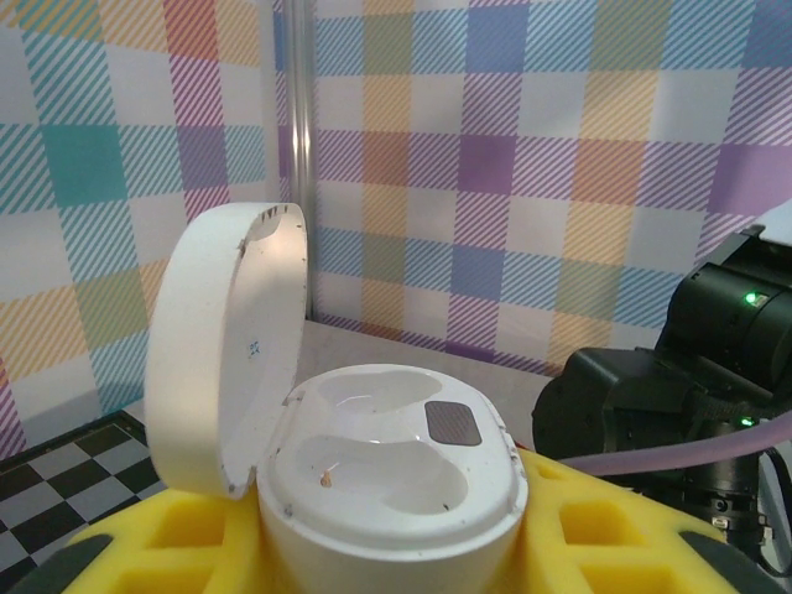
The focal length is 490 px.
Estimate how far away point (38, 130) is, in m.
0.507
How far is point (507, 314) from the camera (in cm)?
81.4
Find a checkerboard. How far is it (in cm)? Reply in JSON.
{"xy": [87, 475], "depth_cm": 43.8}
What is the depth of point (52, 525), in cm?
38.5
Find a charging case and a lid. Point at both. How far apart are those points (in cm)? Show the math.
Charging case: pixel (386, 470), depth ≈ 6.7 cm
Lid: pixel (220, 272), depth ≈ 5.7 cm
Offset across the image ≈ 3.3 cm
Depth offset = 6.7 - 5.7 = 1.0 cm
Straight-line distance = √(offset across the image² + depth offset²) = √(3.3² + 1.0²) = 3.4 cm
